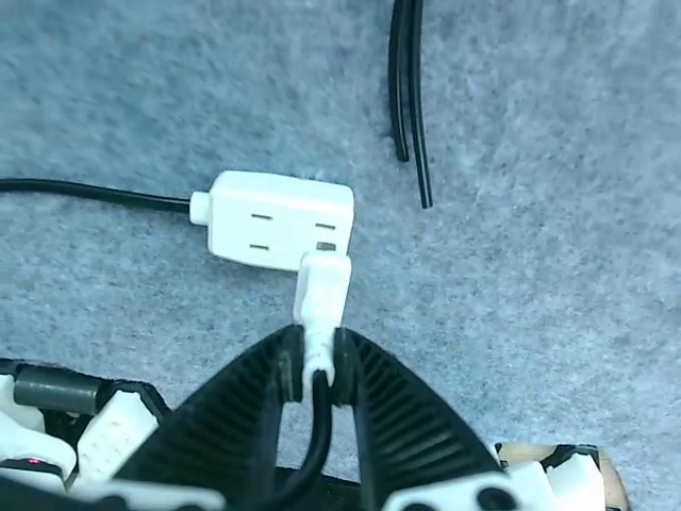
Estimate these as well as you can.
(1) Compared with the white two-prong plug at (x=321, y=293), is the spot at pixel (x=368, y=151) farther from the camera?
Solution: Yes
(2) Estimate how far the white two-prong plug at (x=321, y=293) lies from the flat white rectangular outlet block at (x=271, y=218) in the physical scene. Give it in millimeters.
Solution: 41 millimeters
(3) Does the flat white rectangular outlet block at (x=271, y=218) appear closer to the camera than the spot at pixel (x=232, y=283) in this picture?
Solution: Yes
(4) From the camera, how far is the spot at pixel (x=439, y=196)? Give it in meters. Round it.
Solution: 0.18 meters
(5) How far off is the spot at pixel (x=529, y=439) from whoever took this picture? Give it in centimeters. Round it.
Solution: 24 centimeters
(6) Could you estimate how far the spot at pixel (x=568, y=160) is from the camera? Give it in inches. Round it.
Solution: 7 inches
